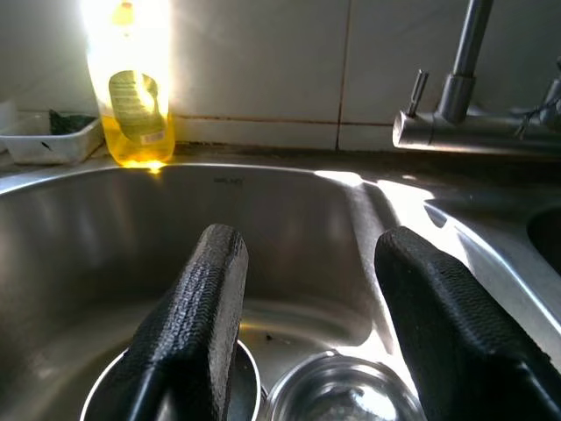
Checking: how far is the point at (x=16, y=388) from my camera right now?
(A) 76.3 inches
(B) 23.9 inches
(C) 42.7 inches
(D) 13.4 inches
D
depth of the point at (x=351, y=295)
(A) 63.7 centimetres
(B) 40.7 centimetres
B
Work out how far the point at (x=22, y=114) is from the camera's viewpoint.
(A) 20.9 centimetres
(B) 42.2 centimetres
B
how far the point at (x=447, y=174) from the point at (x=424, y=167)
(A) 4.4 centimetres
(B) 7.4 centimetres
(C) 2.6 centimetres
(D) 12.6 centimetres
C
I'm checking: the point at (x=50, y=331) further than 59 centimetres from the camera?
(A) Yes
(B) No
B
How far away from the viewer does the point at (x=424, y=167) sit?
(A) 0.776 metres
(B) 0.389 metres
B
